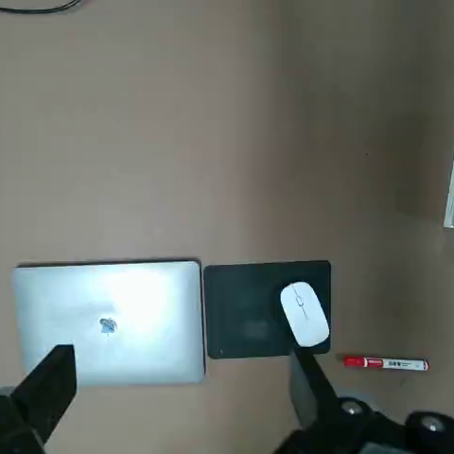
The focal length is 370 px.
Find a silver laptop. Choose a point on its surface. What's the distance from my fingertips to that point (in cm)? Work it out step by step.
Where the fingertips would meet: pixel (185, 351), depth ≈ 15.6 cm
Silver laptop: pixel (130, 317), depth ≈ 60.3 cm
Forward = object depth − fingertip depth = 60.3 − 15.6 = 44.7 cm
Right of the fingertips ≈ -11.3 cm
Down from the fingertips ≈ 8.9 cm
Total distance = √(forward² + right² + down²) = √(44.7² + (-11.3)² + 8.9²) = 47.0 cm
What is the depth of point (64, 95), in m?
0.556
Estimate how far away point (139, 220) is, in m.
0.587
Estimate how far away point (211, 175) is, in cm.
57.6
